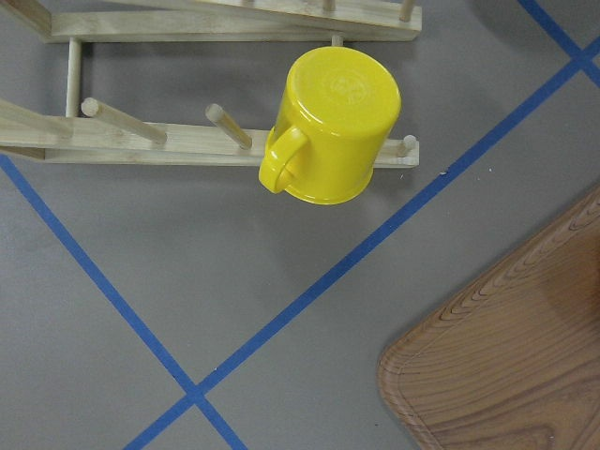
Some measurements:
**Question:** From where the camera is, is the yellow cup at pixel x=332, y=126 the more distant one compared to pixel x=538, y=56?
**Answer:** no

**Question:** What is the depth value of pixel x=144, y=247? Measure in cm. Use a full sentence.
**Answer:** The camera is separated from pixel x=144, y=247 by 35.4 centimetres.

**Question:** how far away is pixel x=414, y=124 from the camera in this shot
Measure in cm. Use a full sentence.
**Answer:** The depth of pixel x=414, y=124 is 33.9 centimetres.

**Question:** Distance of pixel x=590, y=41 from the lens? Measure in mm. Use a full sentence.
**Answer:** Pixel x=590, y=41 has a depth from the camera of 330 millimetres.

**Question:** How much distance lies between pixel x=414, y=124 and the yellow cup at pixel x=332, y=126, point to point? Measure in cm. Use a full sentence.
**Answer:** The straight-line distance between pixel x=414, y=124 and the yellow cup at pixel x=332, y=126 is 13.4 centimetres.

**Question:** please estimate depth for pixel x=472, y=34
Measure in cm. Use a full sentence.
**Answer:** The camera sees pixel x=472, y=34 at a depth of 33.6 centimetres.

